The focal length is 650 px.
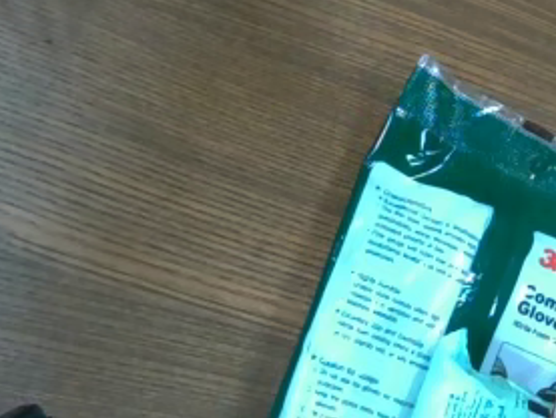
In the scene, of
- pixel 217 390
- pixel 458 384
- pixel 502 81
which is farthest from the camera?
pixel 502 81

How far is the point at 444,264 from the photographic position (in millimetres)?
244

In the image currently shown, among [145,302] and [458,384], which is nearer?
[458,384]

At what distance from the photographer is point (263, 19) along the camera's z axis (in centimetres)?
26.4

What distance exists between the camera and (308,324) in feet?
0.780

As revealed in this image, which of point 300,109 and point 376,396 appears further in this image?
point 300,109

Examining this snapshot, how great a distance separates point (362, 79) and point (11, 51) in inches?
5.02

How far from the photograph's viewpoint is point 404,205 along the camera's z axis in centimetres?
24.7

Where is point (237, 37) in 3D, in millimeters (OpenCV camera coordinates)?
(-14, -67, 261)

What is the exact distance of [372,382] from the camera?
233 mm

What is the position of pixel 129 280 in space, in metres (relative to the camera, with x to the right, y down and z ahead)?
(-0.051, 0.025, 0.244)

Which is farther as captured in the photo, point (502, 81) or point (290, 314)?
point (502, 81)

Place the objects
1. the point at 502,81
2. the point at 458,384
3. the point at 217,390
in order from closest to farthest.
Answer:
the point at 458,384 → the point at 217,390 → the point at 502,81

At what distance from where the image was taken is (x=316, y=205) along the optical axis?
0.841 ft

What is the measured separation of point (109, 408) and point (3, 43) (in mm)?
132

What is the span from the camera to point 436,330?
0.240 metres

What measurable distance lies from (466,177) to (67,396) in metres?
0.164

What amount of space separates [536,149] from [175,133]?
144mm

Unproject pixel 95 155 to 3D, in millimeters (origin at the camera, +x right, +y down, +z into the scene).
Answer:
(-63, -19, 248)

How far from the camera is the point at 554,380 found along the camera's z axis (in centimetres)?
24.3

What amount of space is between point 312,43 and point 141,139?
0.076m

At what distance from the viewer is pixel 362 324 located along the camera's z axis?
23.7cm

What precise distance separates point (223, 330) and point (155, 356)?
25 millimetres
